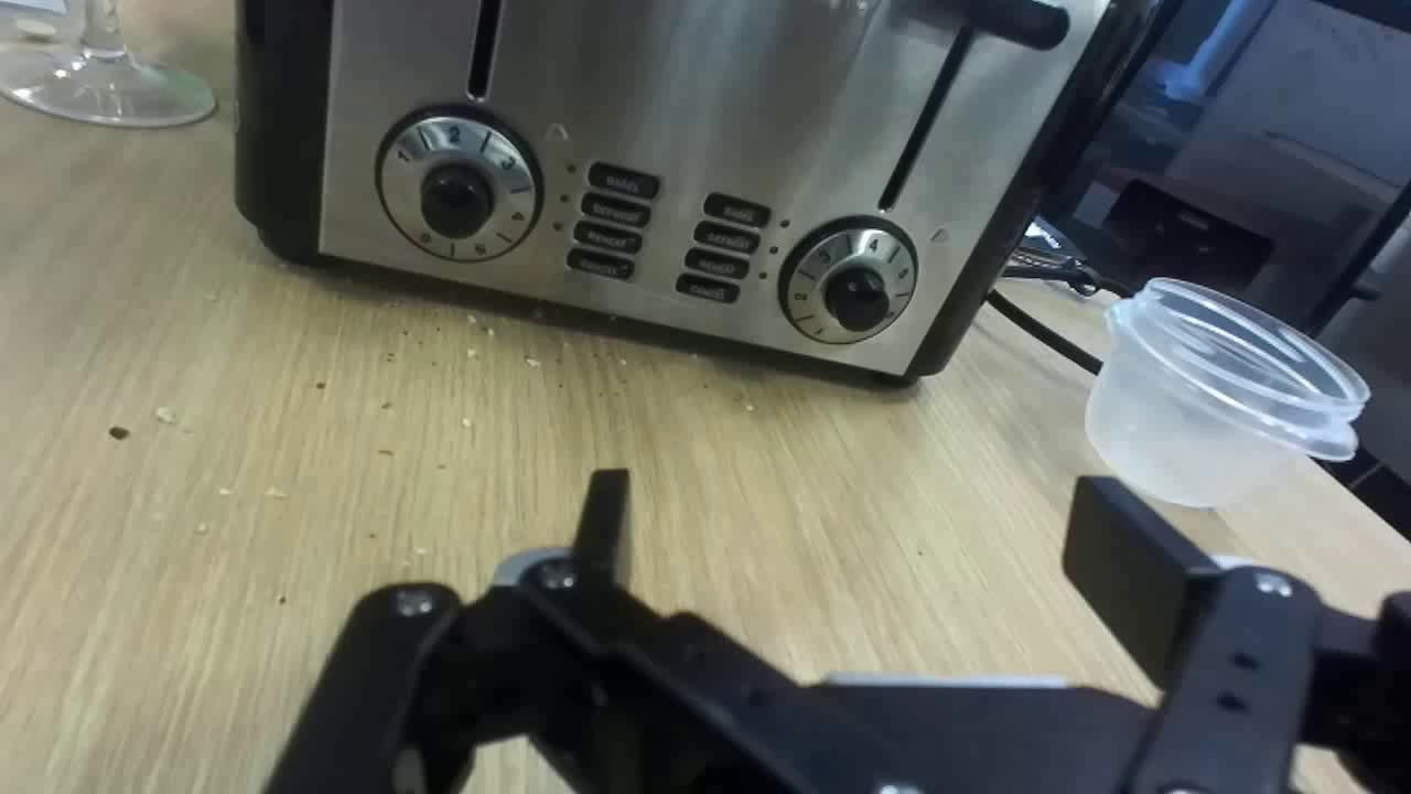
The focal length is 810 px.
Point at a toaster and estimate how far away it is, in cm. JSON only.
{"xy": [746, 172], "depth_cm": 27.0}
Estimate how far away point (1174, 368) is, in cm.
31.2
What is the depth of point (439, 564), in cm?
20.3
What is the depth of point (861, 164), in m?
0.274
